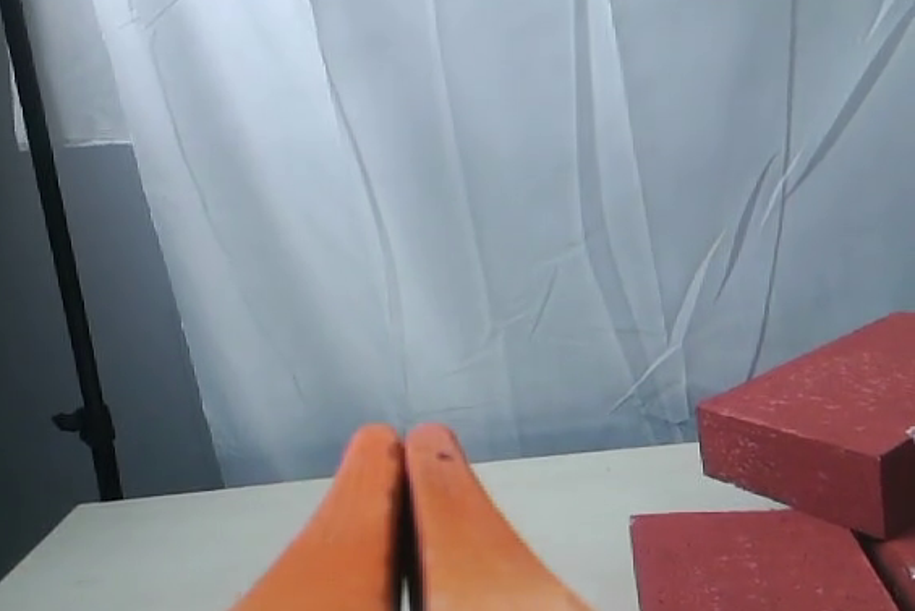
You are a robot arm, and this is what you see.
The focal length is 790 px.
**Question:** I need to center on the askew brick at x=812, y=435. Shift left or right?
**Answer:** right

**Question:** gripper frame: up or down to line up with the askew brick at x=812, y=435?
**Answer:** down

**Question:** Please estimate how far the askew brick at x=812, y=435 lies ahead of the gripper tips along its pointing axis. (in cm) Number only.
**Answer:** 30.1

